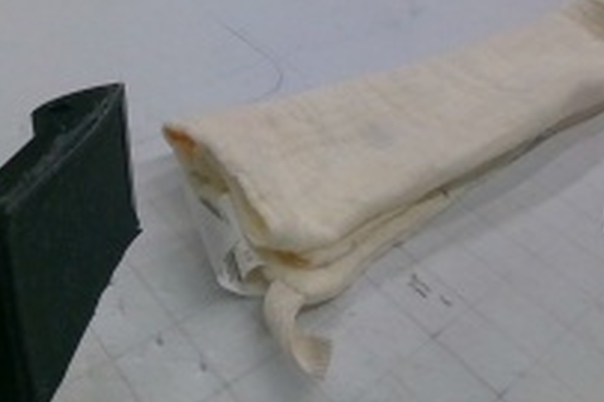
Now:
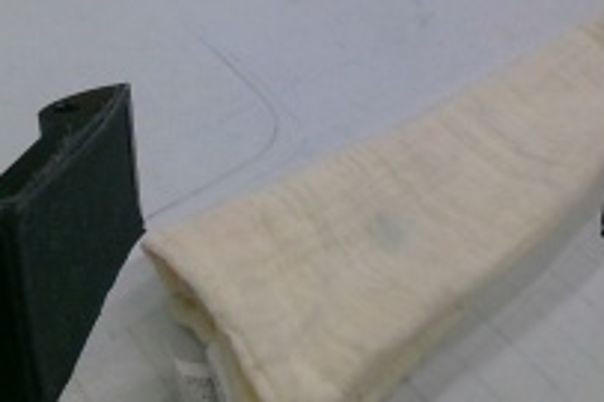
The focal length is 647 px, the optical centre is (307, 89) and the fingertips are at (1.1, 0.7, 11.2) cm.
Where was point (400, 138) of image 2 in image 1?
[390, 75]
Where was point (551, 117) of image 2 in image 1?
[529, 67]
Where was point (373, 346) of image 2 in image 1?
[364, 199]
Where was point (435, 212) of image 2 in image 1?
[422, 123]
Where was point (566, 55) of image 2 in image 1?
[543, 27]
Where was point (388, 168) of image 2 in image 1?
[379, 93]
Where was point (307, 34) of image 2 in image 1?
[310, 18]
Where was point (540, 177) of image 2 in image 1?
[516, 98]
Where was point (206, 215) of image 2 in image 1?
[220, 111]
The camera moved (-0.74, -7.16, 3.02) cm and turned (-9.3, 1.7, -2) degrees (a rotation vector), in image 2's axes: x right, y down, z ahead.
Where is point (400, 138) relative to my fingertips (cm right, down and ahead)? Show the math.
Match in image 1: (390, 75)
Lens distortion: small
With the camera's turn undone = (390, 75) rotated by (9.3, -1.7, 2) degrees = (374, -28)
Disparity in y = -28 - 138 = -166 px
Pixels from centre = -28 - 89 = -117 px
Depth = (focal length * move down - pixels from centre * move ahead) / disparity = (647 * (-7.16) - (-117) * 3.02) / (-166) = (-4632.52 - (-353.34)) / (-166) = -4279.18 / (-166) = 25.8 cm
Right of the camera = (x - centre x) * depth / focal length = (400 - 307) * 25.8 / 647 = 3.7 cm
Down from the camera = (y - centre y) * depth / focal length = (138 - 89) * 25.8 / 647 = 2.0 cm
Offset = (right, down, depth) - fingertips = (3.7, 2.0, 25.8) - (1.1, 0.7, 11.2) = (2.6, 1.3, 14.6) cm
Is that point where the fingertips would close? no
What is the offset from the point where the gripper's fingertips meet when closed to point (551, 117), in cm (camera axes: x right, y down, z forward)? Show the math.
Match in image 1: (529, 67)
Lens distortion: small
With the camera's turn undone = (529, 67) rotated by (9.3, -1.7, 2) degrees = (514, -31)
Disparity in y = -31 - 117 = -148 px
Pixels from centre = -31 - 89 = -120 px
Depth = (focal length * move down - pixels from centre * move ahead) / disparity = (647 * (-7.16) - (-120) * 3.02) / (-148) = (-4632.52 - (-362.4)) / (-148) = -4270.12 / (-148) = 28.9 cm
Right of the camera = (x - centre x) * depth / focal length = (551 - 307) * 28.9 / 647 = 10.9 cm
Down from the camera = (y - centre y) * depth / focal length = (117 - 89) * 28.9 / 647 = 1.3 cm
Offset = (right, down, depth) - fingertips = (10.9, 1.3, 28.9) - (1.1, 0.7, 11.2) = (9.8, 0.6, 17.7) cm
Is that point where the fingertips would close? no
